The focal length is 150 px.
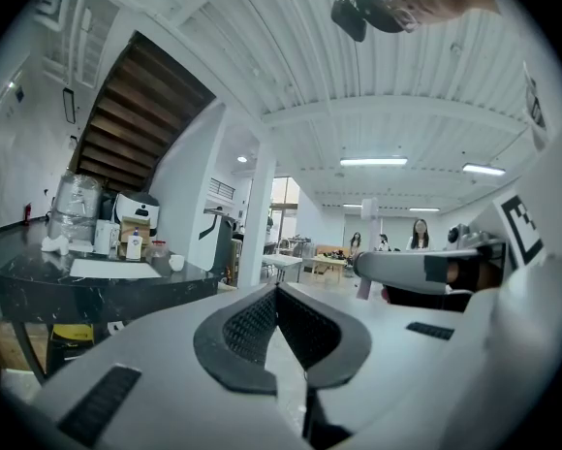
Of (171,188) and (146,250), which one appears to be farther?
(171,188)

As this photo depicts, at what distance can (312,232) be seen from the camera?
16.578ft

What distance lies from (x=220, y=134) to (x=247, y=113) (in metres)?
0.48

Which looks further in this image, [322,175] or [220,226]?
[322,175]

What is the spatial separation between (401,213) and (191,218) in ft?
20.52

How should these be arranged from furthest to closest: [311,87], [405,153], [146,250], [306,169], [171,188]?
1. [306,169]
2. [405,153]
3. [171,188]
4. [311,87]
5. [146,250]

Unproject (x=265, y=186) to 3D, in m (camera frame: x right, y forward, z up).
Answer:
(-0.215, 2.036, 0.550)

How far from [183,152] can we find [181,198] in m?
0.75

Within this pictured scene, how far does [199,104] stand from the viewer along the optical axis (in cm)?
138.2

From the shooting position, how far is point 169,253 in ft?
4.55

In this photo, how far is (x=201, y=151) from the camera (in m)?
1.46

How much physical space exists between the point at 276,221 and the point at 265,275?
2.55 m

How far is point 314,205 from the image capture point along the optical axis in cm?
502.3

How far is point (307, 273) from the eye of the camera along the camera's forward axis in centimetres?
442.5

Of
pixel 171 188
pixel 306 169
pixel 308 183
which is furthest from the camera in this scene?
pixel 308 183

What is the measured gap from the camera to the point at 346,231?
208.09 inches

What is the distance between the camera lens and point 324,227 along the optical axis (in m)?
5.11

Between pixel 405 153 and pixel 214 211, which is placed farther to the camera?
pixel 405 153

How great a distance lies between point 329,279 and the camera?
419.0 centimetres

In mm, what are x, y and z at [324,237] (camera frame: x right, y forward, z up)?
(1528, 5070, -437)

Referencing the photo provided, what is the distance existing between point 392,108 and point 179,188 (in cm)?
272.7

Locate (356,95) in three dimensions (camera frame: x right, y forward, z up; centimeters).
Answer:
(93.1, 129.1, 156.5)

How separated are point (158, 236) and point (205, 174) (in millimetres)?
1123
